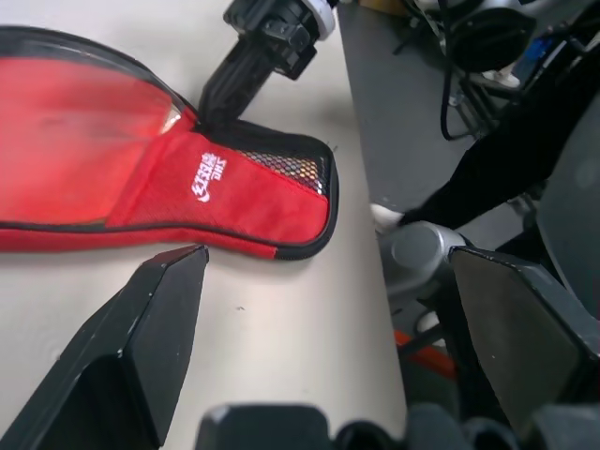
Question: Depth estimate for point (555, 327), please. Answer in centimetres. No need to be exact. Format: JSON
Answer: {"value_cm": 6}

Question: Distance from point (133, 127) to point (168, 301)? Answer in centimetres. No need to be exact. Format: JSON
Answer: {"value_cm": 19}

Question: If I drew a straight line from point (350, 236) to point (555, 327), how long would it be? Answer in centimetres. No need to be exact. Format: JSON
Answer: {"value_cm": 21}

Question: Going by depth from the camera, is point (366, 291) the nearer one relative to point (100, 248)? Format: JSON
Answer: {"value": false}

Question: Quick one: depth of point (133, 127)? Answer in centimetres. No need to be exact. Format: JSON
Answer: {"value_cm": 23}

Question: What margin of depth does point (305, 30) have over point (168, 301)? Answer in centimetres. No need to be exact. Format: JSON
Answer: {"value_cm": 17}

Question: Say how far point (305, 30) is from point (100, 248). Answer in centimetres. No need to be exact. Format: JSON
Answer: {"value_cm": 18}

